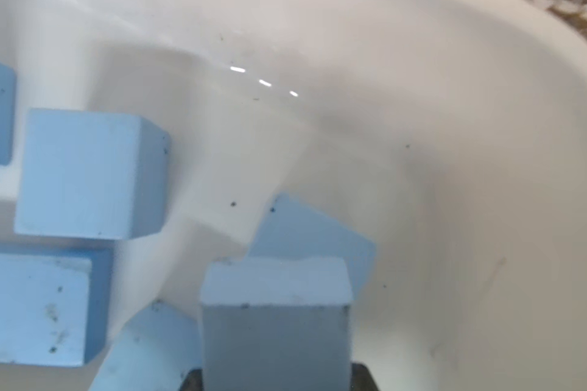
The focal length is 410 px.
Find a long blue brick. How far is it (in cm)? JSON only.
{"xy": [277, 345], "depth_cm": 7.5}
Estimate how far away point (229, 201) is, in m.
0.133
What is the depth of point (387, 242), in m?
0.133
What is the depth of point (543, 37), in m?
0.074
